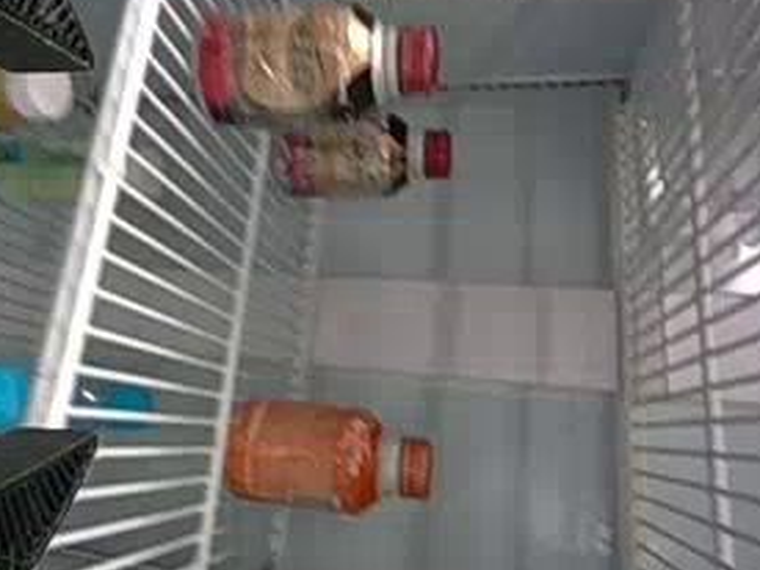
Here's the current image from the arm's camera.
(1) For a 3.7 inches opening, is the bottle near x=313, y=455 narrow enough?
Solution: yes
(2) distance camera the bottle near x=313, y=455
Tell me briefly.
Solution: It's about 14.3 inches away.
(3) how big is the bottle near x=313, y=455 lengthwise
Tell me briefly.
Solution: Maybe 5.0 inches.
